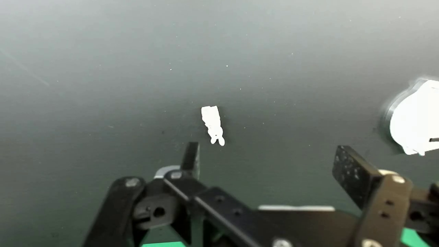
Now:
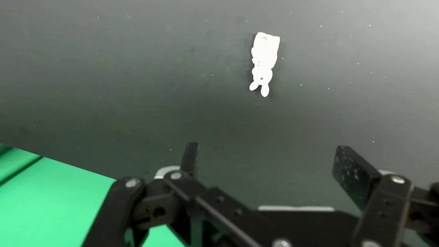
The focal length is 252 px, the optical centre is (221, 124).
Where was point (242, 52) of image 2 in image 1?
[197, 122]
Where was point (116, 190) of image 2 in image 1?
on the gripper
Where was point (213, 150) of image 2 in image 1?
hidden
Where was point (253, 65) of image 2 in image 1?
[207, 128]
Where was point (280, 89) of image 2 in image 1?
[232, 134]
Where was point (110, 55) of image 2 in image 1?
[105, 156]
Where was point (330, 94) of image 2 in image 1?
[266, 126]
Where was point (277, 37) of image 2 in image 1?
[215, 106]
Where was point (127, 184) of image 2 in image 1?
on the gripper
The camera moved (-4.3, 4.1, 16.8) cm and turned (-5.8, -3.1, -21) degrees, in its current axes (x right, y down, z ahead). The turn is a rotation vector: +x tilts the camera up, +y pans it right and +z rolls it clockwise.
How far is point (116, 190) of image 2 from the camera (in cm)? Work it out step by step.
In image 1: it moves with the camera, so can't triangulate
Depth ≈ 10.2 cm
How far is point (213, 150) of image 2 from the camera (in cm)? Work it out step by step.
In image 1: hidden, so can't triangulate
Depth ≈ 51.0 cm
